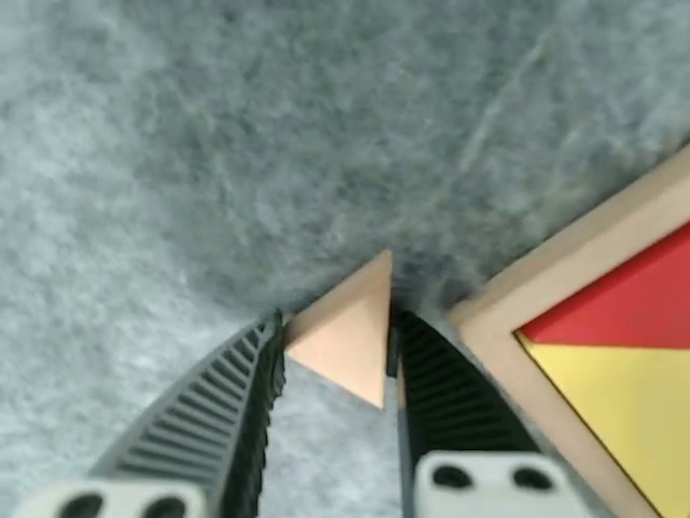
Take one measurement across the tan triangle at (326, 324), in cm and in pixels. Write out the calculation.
True span ≈ 2.6 cm
Edge pixels: (289, 322), (389, 329)
Apparent span = √((389 − 289)² + (329 − 322)²) = 100 px
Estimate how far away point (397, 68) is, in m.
0.10
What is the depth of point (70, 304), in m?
0.12
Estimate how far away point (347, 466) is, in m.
0.15
